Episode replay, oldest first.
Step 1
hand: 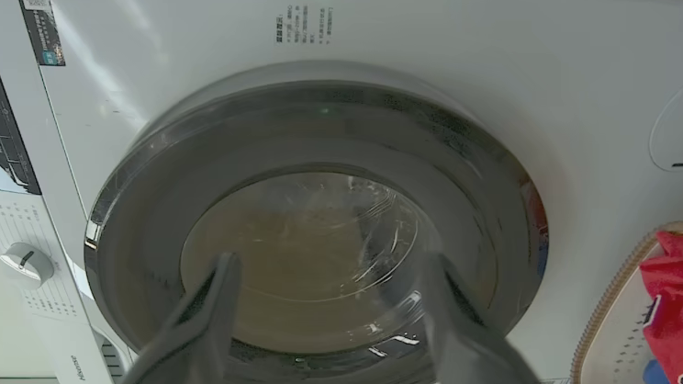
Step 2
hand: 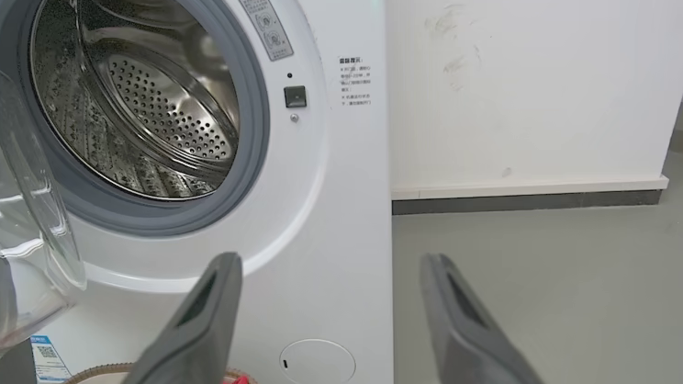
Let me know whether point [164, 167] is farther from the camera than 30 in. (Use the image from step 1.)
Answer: no
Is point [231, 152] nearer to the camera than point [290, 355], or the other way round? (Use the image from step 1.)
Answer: The closer one is point [231, 152].
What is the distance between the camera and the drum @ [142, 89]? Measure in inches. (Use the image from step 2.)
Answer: It's 34.2 in away.
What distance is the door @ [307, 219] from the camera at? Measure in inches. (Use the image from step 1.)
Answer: Around 21.2 in.
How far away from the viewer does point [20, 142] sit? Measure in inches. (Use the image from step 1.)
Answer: Its depth is about 17.1 in.
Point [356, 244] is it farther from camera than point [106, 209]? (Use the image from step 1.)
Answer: yes
